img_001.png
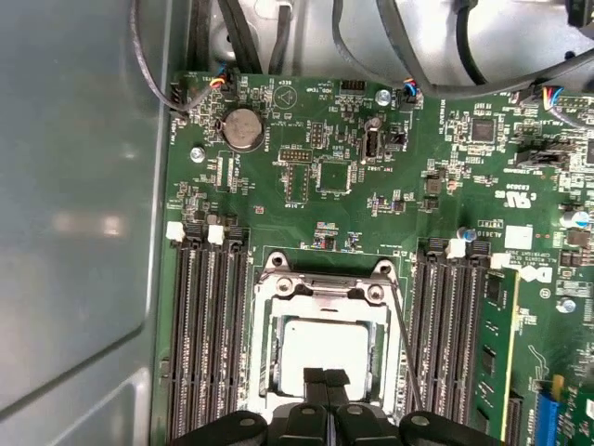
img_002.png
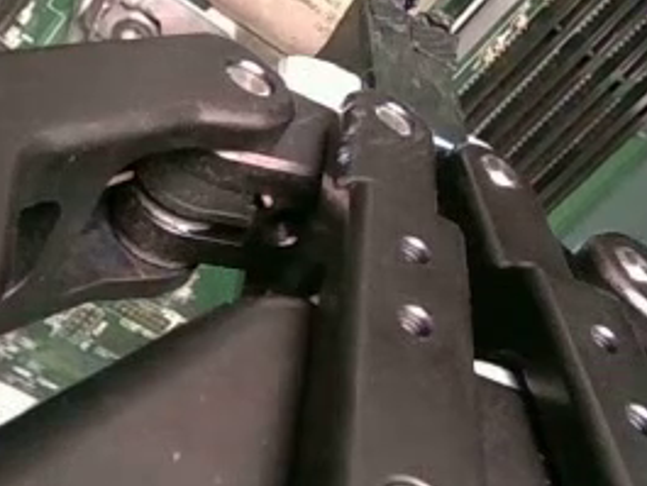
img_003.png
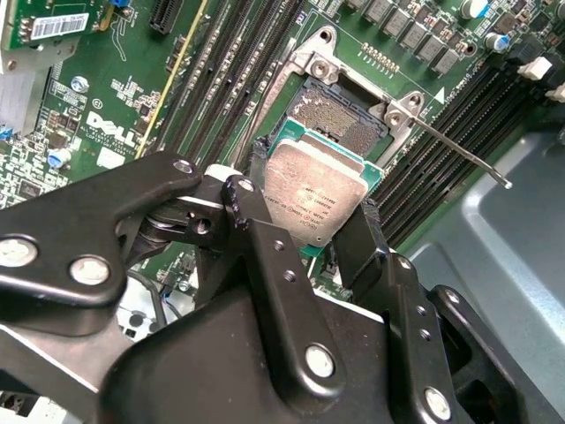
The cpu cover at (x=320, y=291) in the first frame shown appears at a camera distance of 18.6 cm.
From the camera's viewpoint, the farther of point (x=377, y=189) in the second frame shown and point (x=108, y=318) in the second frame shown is point (x=108, y=318) in the second frame shown.
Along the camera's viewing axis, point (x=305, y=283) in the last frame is 7.9 cm out.
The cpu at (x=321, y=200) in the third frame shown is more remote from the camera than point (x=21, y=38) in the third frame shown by 3.6 cm.
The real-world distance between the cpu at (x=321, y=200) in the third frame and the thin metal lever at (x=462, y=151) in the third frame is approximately 6.1 cm.
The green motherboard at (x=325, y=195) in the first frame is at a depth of 19.0 cm.
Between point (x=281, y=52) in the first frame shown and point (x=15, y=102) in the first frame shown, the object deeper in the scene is point (x=281, y=52) in the first frame shown.
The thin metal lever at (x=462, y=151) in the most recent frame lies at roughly 14.1 cm from the camera.
